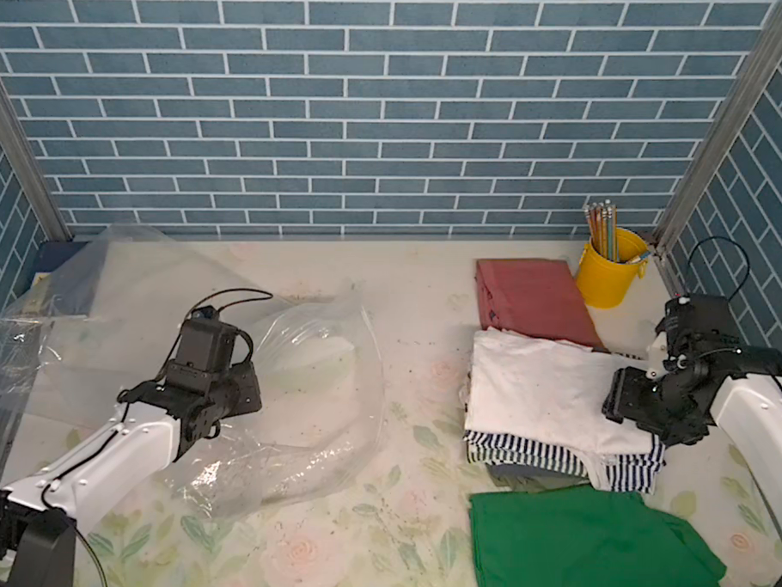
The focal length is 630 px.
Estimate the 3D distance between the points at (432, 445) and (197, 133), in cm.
64.8
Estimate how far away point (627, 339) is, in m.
1.092
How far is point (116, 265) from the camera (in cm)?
118.3
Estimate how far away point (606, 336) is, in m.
1.086
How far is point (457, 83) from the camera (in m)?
1.011
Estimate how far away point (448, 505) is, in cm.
90.0
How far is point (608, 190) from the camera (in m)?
1.189
